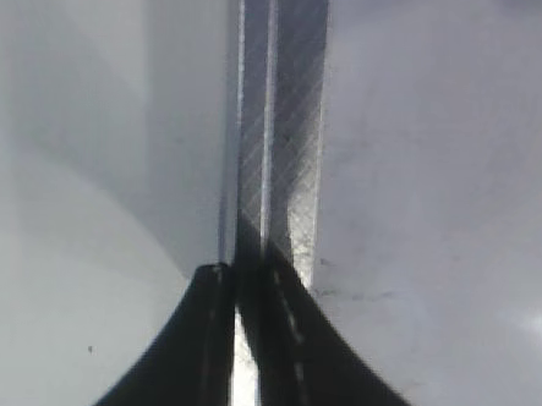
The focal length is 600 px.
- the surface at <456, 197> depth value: 12 centimeters
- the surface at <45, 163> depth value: 11 centimeters
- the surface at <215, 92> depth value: 11 centimeters
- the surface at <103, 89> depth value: 11 centimeters
